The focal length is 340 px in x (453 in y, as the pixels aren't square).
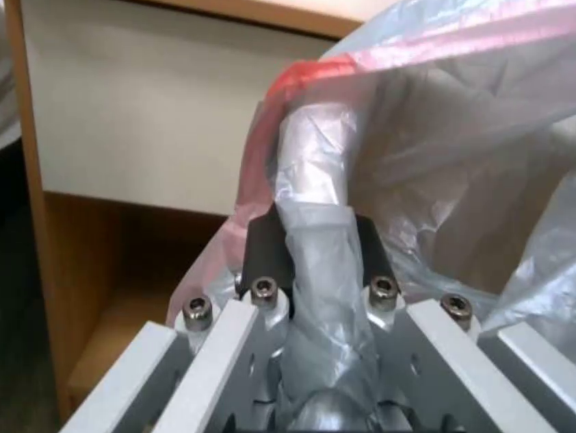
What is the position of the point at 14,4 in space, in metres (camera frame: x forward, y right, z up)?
(0.252, -0.218, 0.127)

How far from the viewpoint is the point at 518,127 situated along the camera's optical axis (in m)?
0.119

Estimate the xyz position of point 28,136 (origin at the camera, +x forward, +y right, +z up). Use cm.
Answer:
(29.1, -23.7, 5.5)

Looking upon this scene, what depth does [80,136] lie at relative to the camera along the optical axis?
0.971 ft

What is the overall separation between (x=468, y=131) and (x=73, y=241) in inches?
16.46

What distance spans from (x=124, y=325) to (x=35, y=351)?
5.46 inches

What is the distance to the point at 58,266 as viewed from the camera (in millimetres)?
359

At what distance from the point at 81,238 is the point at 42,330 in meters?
0.206

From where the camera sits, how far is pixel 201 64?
0.929ft

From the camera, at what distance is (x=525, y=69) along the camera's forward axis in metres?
0.100

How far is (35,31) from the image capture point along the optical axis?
0.855 ft

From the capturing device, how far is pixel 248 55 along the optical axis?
11.17 inches

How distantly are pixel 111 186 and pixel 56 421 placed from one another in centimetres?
29.1

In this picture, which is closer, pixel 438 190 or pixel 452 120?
pixel 452 120

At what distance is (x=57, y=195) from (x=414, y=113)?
364 millimetres

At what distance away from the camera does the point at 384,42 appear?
0.319 ft

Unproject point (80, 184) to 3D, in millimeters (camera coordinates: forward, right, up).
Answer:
(314, -202, 23)

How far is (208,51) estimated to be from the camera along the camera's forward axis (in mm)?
279

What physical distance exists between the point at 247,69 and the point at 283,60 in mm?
32

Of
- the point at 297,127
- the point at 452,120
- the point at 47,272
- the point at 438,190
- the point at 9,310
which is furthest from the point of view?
the point at 9,310

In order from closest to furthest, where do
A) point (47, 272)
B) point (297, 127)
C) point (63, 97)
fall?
1. point (297, 127)
2. point (63, 97)
3. point (47, 272)

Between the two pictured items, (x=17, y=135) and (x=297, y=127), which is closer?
(x=297, y=127)

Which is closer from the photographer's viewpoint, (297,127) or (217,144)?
(297,127)
